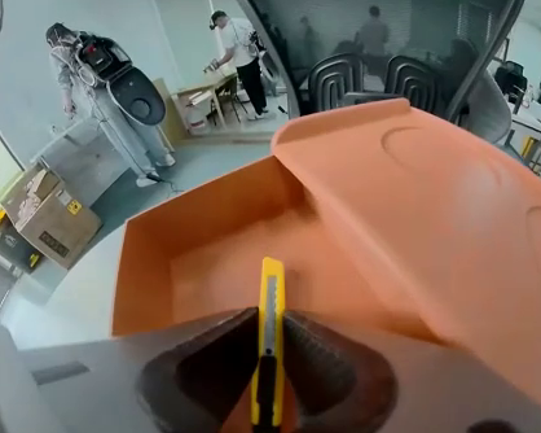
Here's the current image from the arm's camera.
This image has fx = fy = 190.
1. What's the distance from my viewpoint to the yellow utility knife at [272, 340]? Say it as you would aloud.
Ninety-nine millimetres
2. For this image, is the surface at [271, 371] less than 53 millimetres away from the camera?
No
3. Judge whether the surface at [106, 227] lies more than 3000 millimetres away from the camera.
No
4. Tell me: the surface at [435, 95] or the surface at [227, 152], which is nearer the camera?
The surface at [435, 95]
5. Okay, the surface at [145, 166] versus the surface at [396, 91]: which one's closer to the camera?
The surface at [396, 91]
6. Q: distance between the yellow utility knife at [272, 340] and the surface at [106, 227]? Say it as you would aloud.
Two thousand three hundred thirty millimetres
